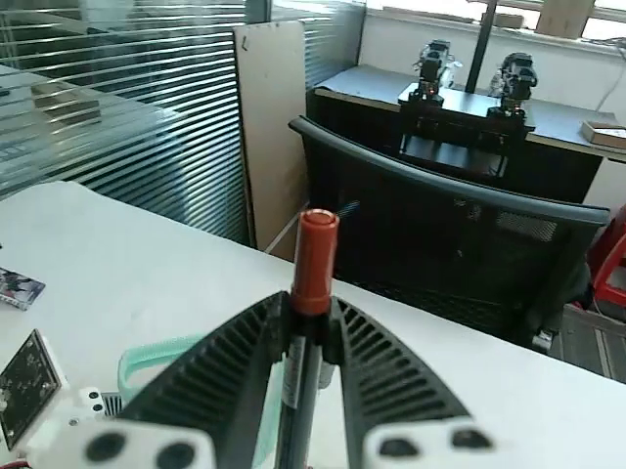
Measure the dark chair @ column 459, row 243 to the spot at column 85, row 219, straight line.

57.2 cm

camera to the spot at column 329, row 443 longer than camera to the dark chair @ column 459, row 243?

no

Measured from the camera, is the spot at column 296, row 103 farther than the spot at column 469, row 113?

yes

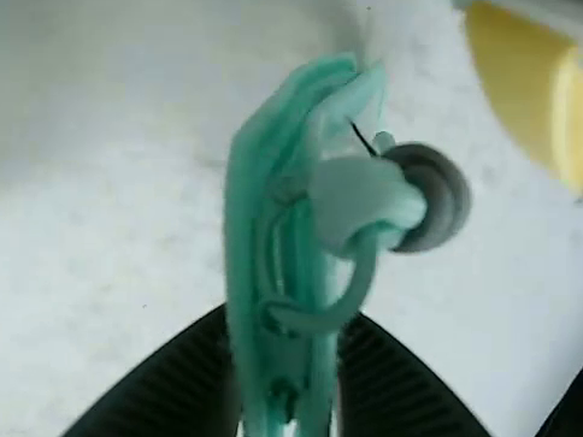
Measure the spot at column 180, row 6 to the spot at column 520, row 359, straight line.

37.0 cm

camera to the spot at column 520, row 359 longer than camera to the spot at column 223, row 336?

yes

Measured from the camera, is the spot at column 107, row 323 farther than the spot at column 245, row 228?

yes

